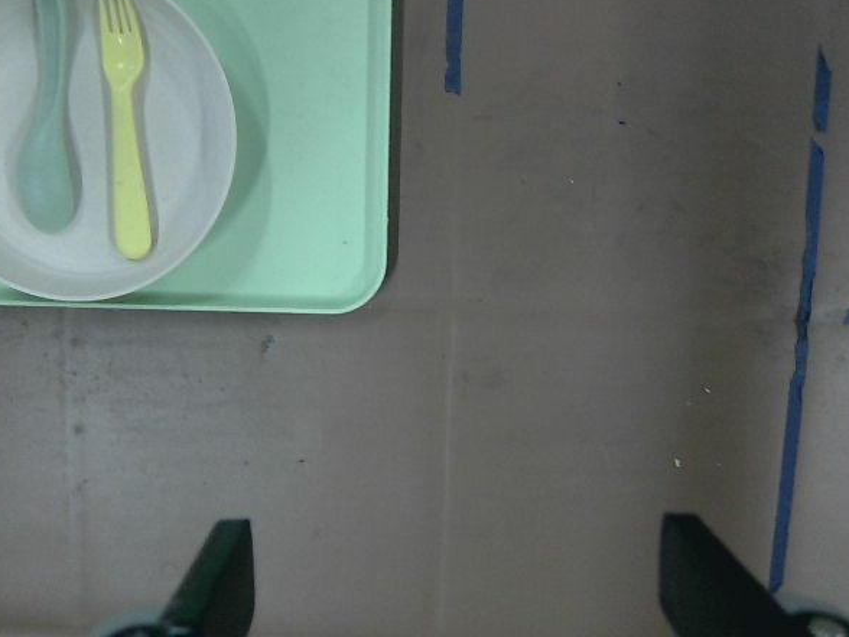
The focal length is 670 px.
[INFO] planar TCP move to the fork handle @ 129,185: 18.5 cm to the left, 10.0 cm up
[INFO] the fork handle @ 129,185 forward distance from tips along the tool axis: 27.0 cm
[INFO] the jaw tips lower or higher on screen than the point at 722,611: higher
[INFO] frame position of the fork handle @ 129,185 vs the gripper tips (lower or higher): higher
